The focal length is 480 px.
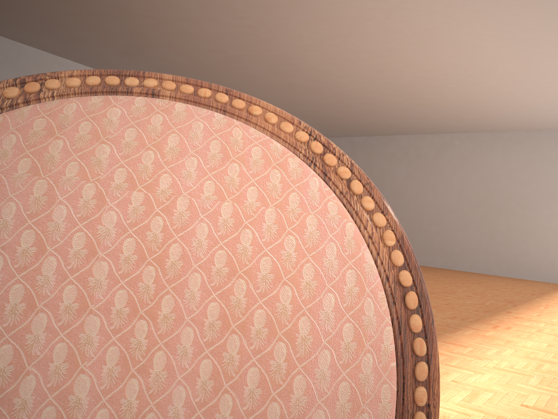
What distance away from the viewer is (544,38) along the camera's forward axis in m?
7.28

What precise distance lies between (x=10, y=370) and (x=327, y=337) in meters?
0.17

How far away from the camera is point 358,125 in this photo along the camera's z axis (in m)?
14.5

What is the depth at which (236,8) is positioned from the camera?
728cm

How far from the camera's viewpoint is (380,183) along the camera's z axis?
1561cm

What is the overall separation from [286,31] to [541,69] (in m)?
4.59

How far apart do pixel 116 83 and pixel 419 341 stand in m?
0.26

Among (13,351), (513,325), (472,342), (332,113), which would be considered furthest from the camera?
(332,113)

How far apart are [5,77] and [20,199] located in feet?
36.7

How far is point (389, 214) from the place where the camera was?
0.31 meters

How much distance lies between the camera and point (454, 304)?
20.9 feet

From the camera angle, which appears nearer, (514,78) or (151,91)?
(151,91)

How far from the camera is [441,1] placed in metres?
6.45

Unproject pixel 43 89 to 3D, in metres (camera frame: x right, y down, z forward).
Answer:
(-0.15, -0.08, 0.31)

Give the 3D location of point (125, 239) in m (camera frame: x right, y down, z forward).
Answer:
(-0.09, 0.01, 0.27)

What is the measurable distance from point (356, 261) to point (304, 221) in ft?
0.13

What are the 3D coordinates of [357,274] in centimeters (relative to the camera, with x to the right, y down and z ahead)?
(5, 3, 29)

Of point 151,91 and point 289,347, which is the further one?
point 151,91

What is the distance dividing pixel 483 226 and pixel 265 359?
14543mm

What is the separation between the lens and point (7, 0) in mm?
7826

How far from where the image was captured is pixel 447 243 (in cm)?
1417

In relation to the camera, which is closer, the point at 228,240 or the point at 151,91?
the point at 228,240

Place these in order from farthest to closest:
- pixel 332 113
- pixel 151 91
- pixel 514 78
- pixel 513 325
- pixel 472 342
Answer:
pixel 332 113
pixel 514 78
pixel 513 325
pixel 472 342
pixel 151 91
